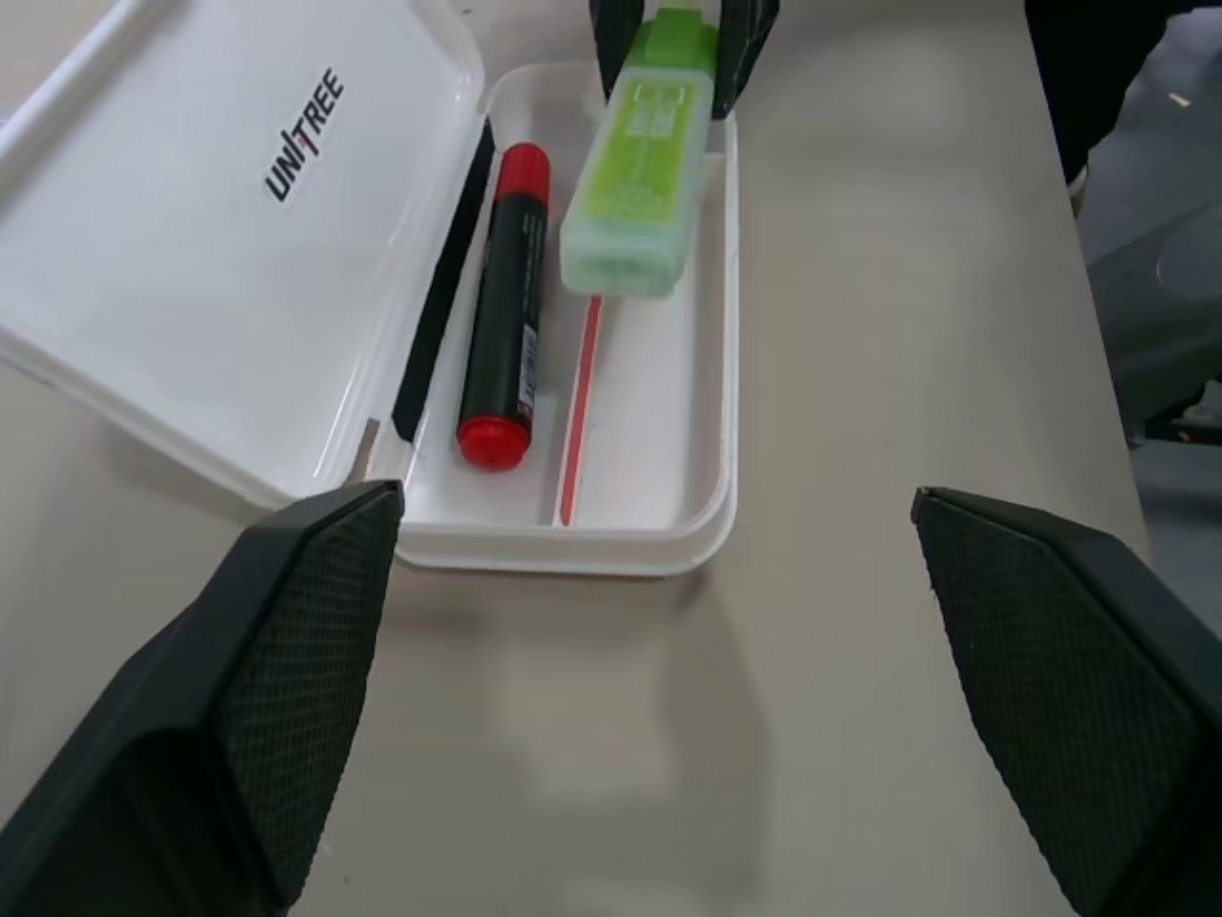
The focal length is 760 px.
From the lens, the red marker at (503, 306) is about 211 mm away.
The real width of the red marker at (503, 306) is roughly 17 mm.
